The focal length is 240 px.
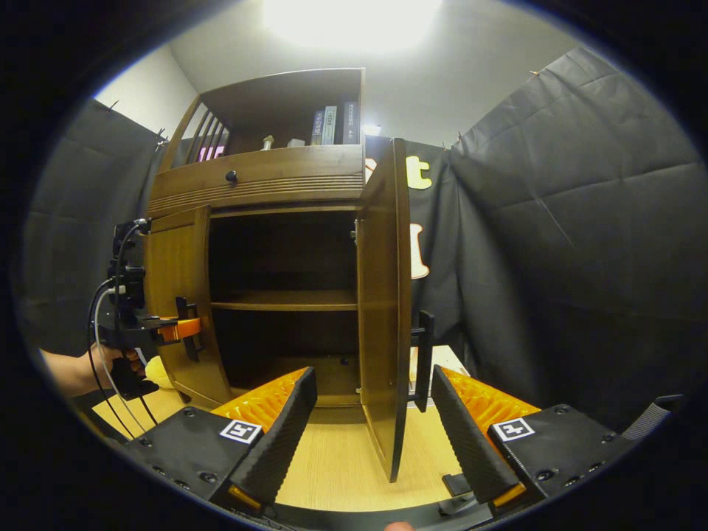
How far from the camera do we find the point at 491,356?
820 mm

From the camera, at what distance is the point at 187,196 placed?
437 millimetres

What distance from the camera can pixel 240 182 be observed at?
0.448 m

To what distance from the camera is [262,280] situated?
0.758m

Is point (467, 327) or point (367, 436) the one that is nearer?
point (367, 436)

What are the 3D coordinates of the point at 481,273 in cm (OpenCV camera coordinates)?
(57.0, 4.1, 95.2)

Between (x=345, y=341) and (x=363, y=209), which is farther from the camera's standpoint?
(x=345, y=341)

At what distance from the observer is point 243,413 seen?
82 mm

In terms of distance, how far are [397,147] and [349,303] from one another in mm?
362

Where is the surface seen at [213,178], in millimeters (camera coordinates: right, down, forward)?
(-329, -226, 444)

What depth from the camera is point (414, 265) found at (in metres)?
1.185

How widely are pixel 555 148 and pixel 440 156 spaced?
969 mm

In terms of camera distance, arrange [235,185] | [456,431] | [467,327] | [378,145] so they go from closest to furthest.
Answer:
[456,431] < [235,185] < [467,327] < [378,145]

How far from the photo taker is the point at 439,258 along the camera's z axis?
3.929 ft

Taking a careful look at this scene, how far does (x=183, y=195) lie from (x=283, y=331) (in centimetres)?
60.5

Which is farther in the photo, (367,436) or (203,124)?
(203,124)

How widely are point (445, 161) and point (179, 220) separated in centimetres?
148.5

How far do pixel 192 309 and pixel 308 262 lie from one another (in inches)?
17.36

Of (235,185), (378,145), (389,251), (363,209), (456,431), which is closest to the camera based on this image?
(456,431)

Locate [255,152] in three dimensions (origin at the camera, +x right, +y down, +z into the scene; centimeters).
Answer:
(-23.3, -29.5, 45.6)

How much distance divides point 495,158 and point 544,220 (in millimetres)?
443

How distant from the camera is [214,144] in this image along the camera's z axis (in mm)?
708

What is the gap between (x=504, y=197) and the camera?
0.767 meters
